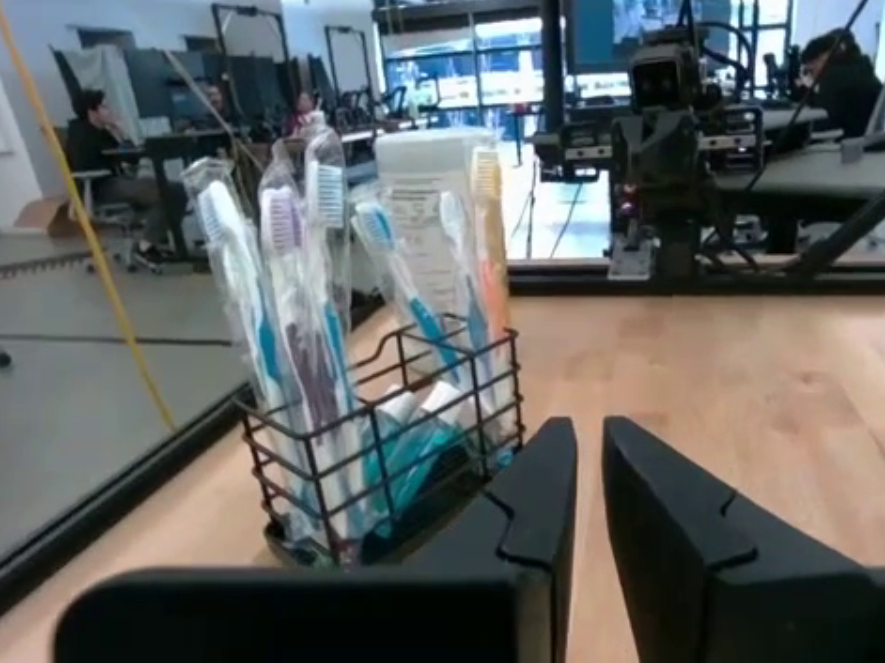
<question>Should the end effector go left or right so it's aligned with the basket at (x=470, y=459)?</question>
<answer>left</answer>
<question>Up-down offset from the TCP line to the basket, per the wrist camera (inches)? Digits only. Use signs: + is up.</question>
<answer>-5.7</answer>
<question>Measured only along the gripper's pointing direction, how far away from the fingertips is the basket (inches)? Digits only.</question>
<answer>8.9</answer>
